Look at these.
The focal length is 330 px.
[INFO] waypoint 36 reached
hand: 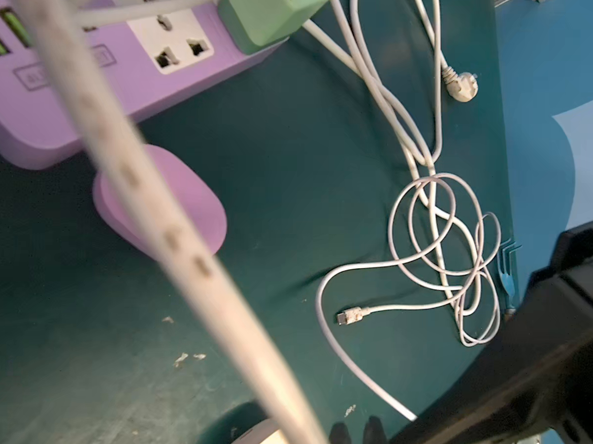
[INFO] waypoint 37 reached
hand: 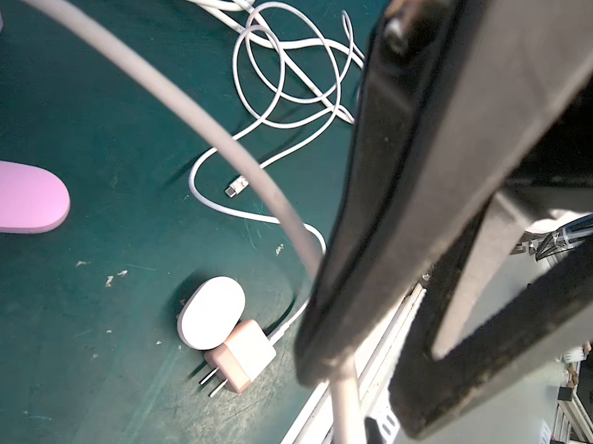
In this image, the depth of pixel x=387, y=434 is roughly 37.1 cm.
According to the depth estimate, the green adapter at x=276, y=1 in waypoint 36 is 15.7 cm from the camera.
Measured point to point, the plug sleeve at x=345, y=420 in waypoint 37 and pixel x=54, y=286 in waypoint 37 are 25.7 cm apart.
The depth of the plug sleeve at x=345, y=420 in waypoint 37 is 7.2 cm.
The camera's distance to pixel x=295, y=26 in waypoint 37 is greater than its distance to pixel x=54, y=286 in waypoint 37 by 16.3 cm.
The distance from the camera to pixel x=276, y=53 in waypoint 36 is 24.2 cm.
